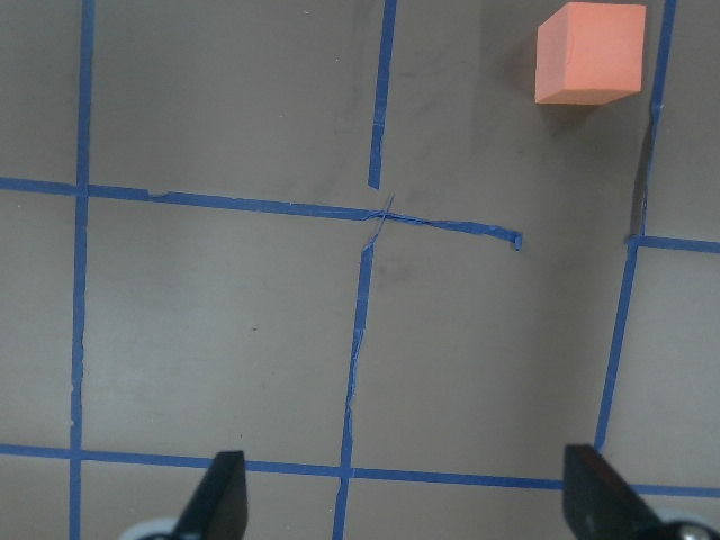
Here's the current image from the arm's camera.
[request] What is the full left/right, up/down, forward/back move of the jaws toward the cube seen at (588, 42) (cm)? Just the number. Positive means right and down and forward.
[reply] [15.4, -19.9, 24.8]
